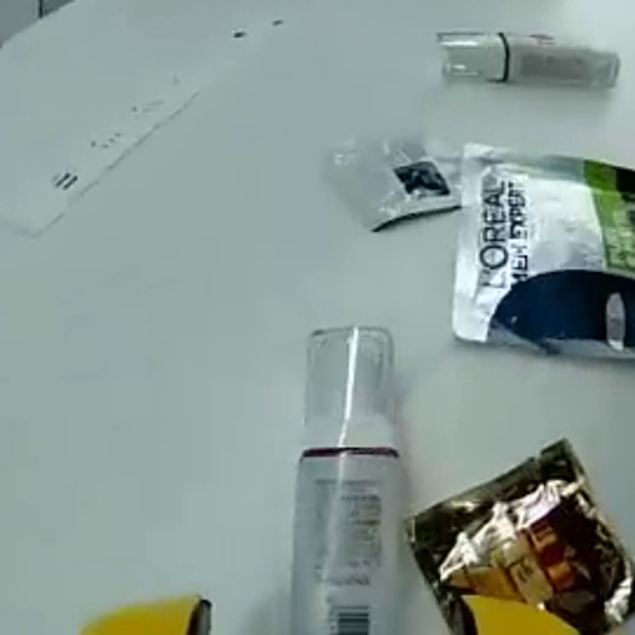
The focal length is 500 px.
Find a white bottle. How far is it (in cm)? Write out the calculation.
Location: (352, 476)
Endpoints: (294, 540), (402, 542)
Size in pixels = sqrt((402 - 294)**2 + (542 - 540)**2) = 108 px
Physical size ~ 2.8 cm
Distance = focal length * physical size / size in pixels = 500 * 2.8 / 108 = 13.0 cm
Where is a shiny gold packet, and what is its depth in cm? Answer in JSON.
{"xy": [528, 535], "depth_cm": 13.8}
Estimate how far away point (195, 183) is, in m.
0.244
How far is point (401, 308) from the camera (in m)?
0.187
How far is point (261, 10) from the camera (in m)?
0.376
